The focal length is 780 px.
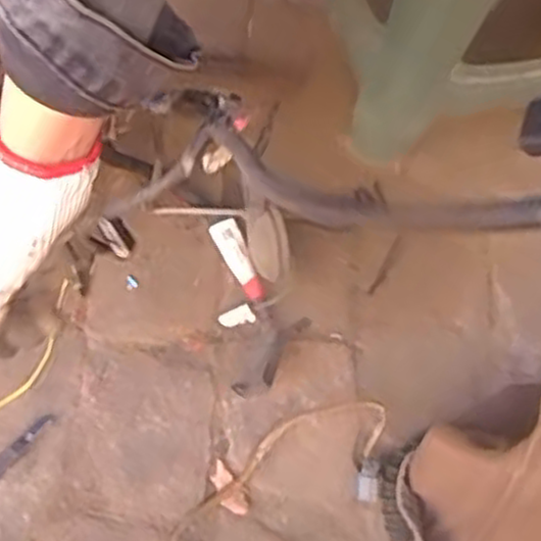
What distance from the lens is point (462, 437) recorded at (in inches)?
18.09

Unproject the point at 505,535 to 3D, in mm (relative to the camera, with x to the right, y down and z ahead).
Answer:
(136, 154, 480)

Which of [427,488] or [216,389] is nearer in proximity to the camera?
[427,488]

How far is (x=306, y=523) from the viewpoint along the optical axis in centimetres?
63.5

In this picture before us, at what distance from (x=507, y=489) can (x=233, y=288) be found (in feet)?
0.967

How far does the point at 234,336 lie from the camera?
684mm

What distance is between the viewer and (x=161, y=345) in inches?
26.49

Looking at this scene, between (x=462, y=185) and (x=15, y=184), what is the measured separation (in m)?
0.479

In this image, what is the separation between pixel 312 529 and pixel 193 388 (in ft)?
0.478

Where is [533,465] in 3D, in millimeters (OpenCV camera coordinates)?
(124, 92, 390)

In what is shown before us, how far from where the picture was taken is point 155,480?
62.7cm

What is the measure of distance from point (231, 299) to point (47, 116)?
32.1 cm

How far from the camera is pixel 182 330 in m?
0.681

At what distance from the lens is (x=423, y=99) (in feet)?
2.192

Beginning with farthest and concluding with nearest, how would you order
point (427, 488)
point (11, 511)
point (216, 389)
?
point (216, 389) → point (11, 511) → point (427, 488)

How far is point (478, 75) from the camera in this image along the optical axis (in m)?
0.669

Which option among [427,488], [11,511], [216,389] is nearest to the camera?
[427,488]

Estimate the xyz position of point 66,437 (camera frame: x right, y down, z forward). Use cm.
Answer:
(-16.6, 13.5, 63.3)

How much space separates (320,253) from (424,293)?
0.102 meters

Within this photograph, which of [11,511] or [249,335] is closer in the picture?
[11,511]

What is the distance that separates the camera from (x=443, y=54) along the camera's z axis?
2.098 ft

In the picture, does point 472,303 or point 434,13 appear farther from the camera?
point 472,303

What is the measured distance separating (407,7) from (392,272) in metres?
0.235
